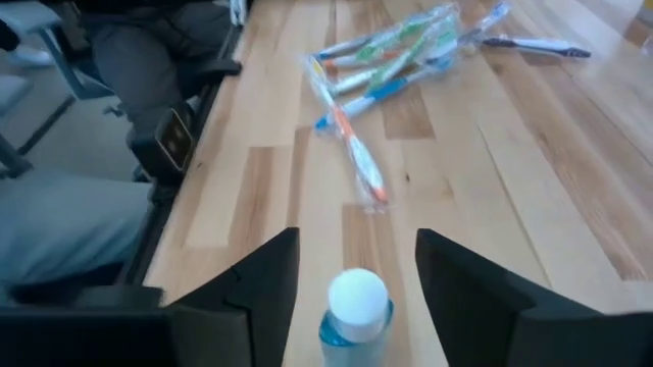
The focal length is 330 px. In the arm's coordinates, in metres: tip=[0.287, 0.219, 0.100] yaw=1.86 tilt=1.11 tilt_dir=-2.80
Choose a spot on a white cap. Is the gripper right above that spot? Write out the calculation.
White cap: at (357, 289)
Spot straight below the gripper: (360, 279)
Offset right in the image ≈ -0.002 m
Offset up in the image ≈ -0.004 m
Image right, in the arm's axes = (cos(yaw), sin(yaw)) = (cos(1.86), sin(1.86)) = (-0.285, 0.958)
Image up, in the arm's axes = (-sin(yaw), cos(yaw)) = (-0.958, -0.285)
Move = offset right × image right + offset up × image up = -0.002 × (-0.285, 0.958) + (-0.004) × (-0.958, -0.285) = (0.004, -0.001) m
Target = tip + move = (0.287, 0.219) + (0.004, -0.001) = (0.291, 0.218) m
Length of the move = √(0.004² + (-0.001)²) = 0.004 m
Lined up (within 0.02 m)? 0.004 < 0.02, so yes
